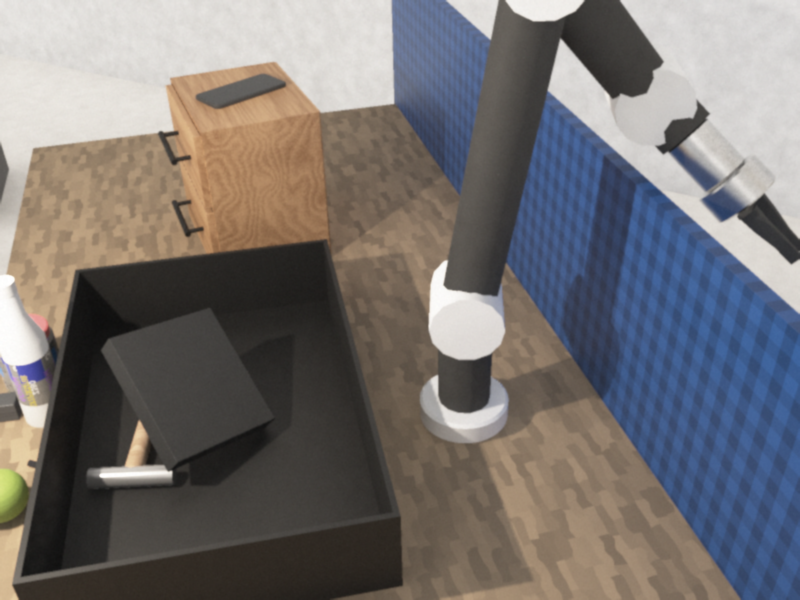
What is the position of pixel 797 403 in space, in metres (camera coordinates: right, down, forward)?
(0.377, 0.098, 0.804)

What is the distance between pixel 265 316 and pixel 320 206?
0.227m

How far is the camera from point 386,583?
975 millimetres

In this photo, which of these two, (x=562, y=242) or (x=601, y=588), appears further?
(x=562, y=242)

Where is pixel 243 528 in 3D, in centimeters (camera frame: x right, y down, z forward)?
(-19.5, 28.4, 105.5)

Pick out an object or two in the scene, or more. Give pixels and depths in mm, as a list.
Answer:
- box [187, 387]: 1129 mm
- bottle [25, 354]: 1145 mm

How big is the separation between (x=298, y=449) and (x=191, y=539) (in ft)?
0.628

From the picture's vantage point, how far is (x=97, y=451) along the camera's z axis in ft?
3.841

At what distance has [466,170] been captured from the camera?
992 millimetres

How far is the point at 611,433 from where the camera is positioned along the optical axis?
3.878 feet

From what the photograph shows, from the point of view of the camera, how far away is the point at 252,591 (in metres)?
0.935

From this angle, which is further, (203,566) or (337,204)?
(337,204)

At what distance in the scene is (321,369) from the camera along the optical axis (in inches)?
51.41

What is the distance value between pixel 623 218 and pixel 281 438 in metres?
0.549

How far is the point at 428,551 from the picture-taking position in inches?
40.30

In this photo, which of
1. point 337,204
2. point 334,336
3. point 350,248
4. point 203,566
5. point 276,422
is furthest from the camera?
point 337,204

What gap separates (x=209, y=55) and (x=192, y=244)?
9.238 ft

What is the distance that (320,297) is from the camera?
1453 mm
